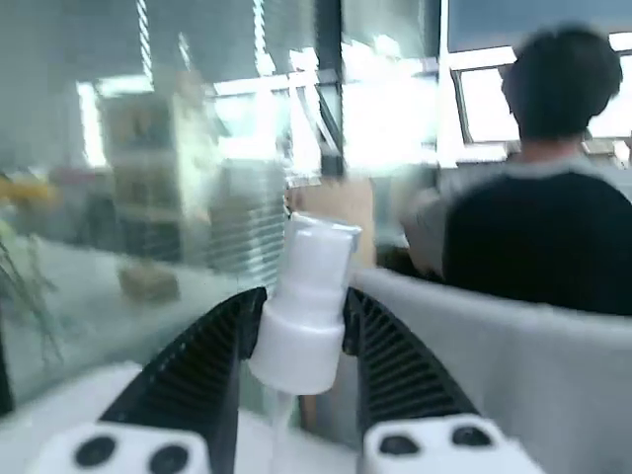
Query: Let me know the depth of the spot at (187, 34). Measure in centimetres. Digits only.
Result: 75.1
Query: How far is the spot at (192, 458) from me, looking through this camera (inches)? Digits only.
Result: 2.7
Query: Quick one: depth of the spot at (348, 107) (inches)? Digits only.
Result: 45.5
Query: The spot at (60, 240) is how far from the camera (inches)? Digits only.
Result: 24.7
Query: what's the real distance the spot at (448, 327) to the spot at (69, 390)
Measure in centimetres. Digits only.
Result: 52.6
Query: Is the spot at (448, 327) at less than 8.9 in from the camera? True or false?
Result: False
